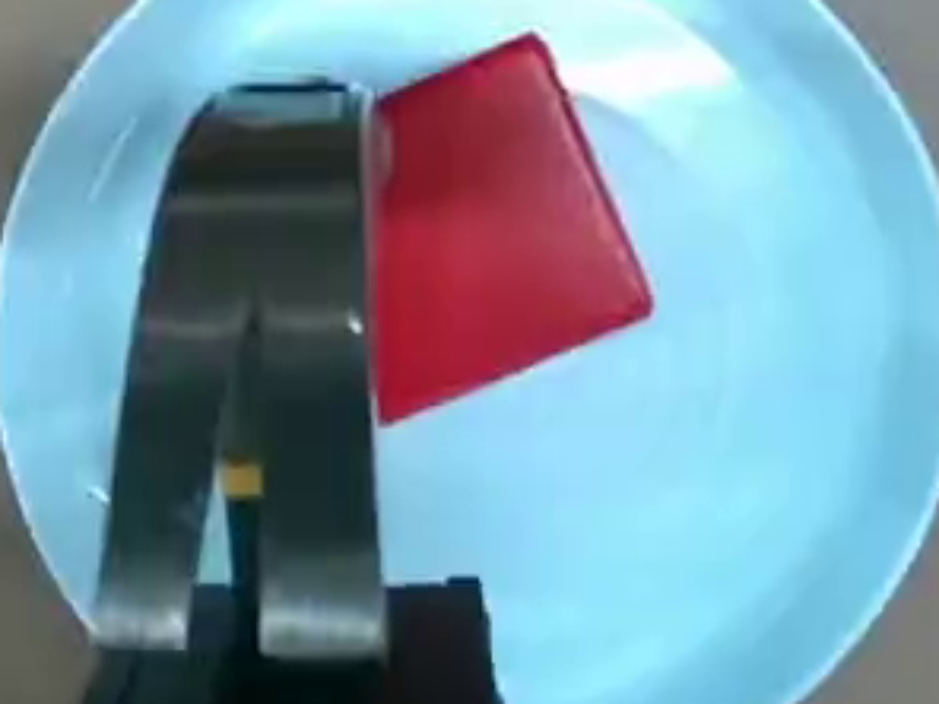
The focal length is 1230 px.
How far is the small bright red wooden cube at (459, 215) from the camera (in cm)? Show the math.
Physical size ≈ 4.8 cm
Endpoints: (407, 90), (523, 368)
Size in pixels = √((523 - 407)² + (368 - 90)²) = 301 px
Depth = focal length × physical size / size in pixels = 1230 × 4.8 / 301 = 19.6 cm
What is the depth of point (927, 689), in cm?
25.8
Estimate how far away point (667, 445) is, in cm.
24.9
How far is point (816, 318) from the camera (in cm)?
24.3
